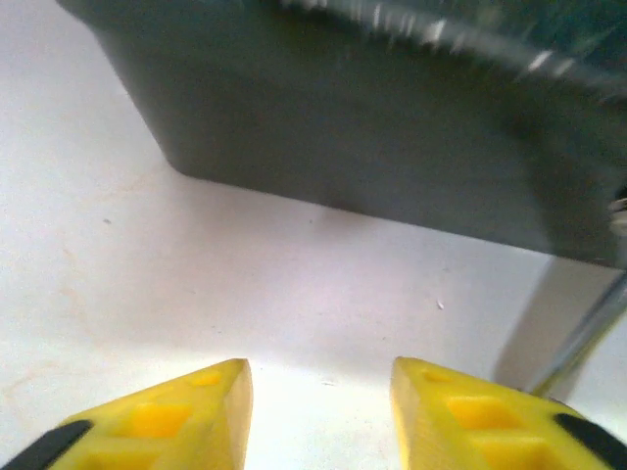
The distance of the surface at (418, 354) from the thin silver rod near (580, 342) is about 63 millimetres.
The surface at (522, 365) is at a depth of 133 millimetres.
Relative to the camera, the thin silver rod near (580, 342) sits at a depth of 138 millimetres.
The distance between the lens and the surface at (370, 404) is 121 millimetres.
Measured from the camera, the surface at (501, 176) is 78 millimetres away.
